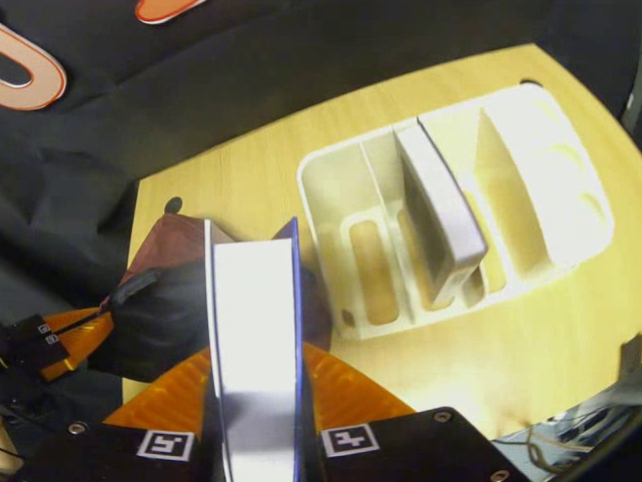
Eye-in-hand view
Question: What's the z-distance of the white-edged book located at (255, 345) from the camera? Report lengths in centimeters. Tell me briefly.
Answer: 11.7 centimeters from the camera.

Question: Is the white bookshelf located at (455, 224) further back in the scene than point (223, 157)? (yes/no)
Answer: no

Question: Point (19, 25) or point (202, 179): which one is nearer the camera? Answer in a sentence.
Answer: The closer one is point (19, 25).

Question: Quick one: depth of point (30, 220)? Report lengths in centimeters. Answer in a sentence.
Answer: The camera is 64.3 centimeters from point (30, 220).

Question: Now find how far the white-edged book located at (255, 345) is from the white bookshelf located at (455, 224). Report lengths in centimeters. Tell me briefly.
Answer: Roughly 22.5 centimeters in a straight line.

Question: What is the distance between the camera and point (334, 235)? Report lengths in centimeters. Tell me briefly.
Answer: Close to 49.0 centimeters.

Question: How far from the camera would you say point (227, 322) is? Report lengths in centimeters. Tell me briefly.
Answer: 11.7 centimeters or so.

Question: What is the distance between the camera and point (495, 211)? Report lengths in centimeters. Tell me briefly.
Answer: 46.5 centimeters, roughly.

